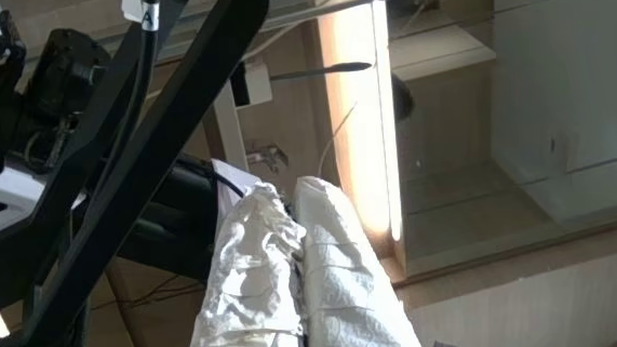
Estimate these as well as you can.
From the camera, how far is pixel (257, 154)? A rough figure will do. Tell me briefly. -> Estimated at 6 feet.
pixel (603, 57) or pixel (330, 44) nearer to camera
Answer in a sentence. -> I'd say pixel (330, 44).
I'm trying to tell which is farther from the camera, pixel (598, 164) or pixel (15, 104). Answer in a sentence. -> I'd go with pixel (598, 164).
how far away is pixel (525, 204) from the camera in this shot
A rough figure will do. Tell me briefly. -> 7 feet.
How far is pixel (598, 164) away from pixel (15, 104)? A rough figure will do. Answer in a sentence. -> It comes to 6 feet.
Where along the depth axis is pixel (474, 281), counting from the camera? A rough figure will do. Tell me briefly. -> 7 feet from the camera.
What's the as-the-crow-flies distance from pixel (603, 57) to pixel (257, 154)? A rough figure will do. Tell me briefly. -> Just about 3 feet.
